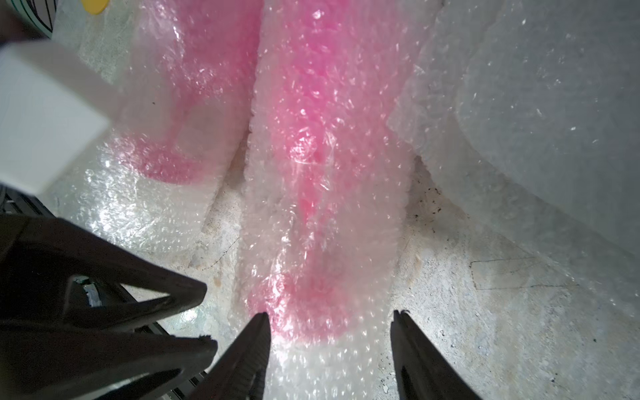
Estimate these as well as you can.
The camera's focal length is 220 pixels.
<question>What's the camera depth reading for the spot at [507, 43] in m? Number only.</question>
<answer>0.14</answer>
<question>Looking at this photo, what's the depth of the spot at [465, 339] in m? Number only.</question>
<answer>0.16</answer>
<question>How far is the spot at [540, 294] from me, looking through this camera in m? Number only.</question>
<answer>0.14</answer>
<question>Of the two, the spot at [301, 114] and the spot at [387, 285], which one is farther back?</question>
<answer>spot at [387, 285]</answer>
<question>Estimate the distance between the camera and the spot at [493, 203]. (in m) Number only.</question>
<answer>0.15</answer>
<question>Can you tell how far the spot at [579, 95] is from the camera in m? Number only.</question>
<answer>0.13</answer>
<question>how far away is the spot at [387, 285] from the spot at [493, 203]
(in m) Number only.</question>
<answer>0.09</answer>
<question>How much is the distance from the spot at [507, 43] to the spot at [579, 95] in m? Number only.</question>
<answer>0.05</answer>
